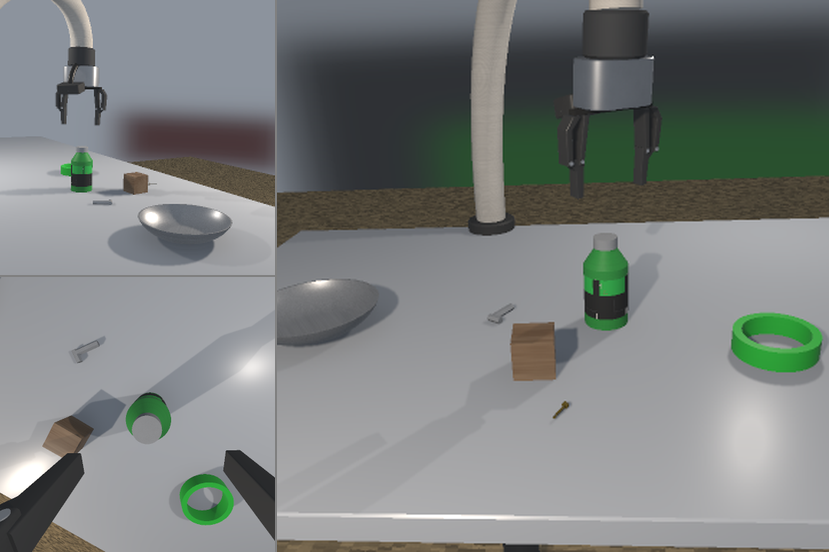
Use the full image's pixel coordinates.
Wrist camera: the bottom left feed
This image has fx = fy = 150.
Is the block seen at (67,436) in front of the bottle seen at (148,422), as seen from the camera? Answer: No.
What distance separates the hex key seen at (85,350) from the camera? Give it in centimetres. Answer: 23.9 cm.
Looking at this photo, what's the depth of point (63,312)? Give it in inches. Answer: 9.4 in.
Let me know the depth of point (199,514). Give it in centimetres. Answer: 28.2 cm.
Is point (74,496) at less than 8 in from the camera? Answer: No.
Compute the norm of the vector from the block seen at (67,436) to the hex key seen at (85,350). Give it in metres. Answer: 0.137 m.
